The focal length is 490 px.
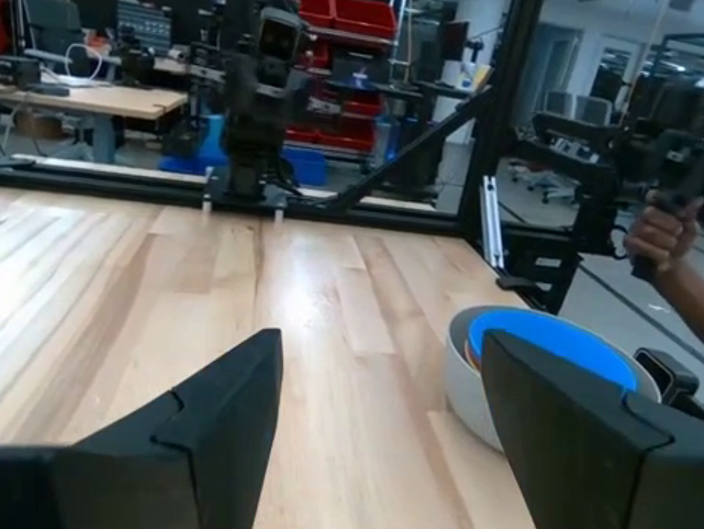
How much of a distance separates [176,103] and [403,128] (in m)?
1.946

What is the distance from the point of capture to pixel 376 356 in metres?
0.456

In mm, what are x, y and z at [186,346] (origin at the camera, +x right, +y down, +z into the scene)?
(-140, 69, 410)

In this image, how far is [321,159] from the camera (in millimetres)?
3557

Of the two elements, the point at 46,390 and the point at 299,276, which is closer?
the point at 46,390

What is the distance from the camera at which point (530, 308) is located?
0.644 metres

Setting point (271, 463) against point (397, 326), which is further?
point (397, 326)

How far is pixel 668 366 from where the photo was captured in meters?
0.425

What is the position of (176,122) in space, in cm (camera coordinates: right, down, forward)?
(-88.4, -71.6, 244.5)

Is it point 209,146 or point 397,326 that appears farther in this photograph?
point 209,146

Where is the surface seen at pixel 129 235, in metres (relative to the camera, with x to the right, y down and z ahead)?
(-0.271, -0.035, 0.590)

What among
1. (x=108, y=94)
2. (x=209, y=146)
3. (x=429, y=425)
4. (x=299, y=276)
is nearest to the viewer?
(x=429, y=425)

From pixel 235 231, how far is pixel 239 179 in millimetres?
103

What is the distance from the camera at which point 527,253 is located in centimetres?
85.5

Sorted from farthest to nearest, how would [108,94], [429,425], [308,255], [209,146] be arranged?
[209,146], [108,94], [308,255], [429,425]

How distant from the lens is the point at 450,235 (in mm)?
838

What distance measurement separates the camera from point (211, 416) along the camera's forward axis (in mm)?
67

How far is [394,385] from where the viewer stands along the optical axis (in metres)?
0.422

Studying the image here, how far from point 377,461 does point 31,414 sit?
0.230 meters

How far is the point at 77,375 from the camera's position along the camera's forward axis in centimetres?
34.9

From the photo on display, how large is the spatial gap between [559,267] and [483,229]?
0.196 meters

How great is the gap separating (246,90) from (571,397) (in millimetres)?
509

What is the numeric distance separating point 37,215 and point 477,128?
25.01 inches
